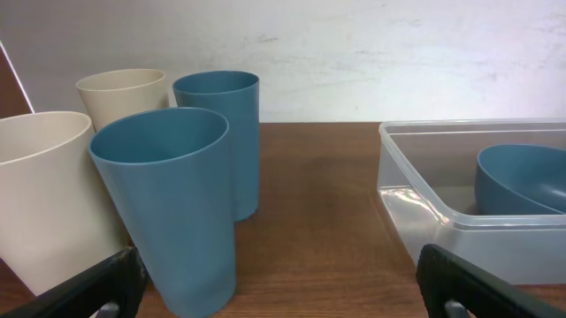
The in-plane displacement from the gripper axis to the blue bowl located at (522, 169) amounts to 31 cm right and 10 cm down.
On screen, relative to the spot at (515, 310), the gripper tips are higher.
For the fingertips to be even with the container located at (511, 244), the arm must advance 11 cm.
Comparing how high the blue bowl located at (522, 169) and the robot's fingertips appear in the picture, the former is higher.
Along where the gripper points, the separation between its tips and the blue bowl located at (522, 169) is 26 cm.
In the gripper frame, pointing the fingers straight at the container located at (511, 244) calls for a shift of 19 cm right and 9 cm down.
